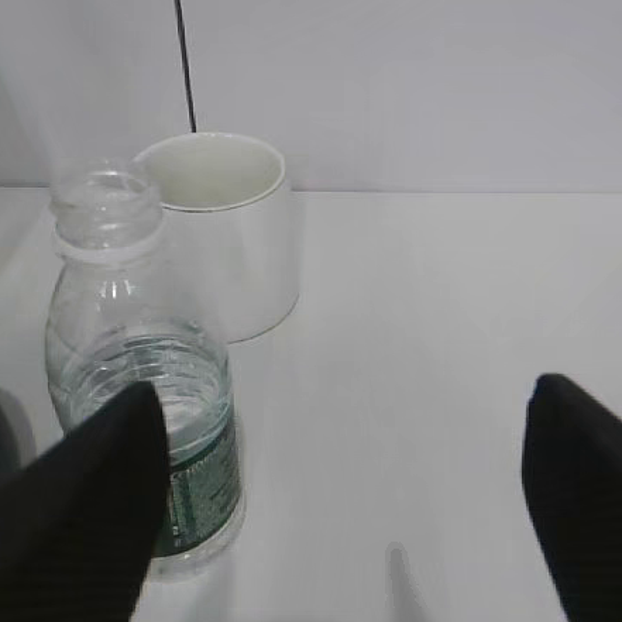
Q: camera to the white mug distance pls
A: approximately 13.0 inches
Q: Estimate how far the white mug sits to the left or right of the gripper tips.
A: left 2.0 inches
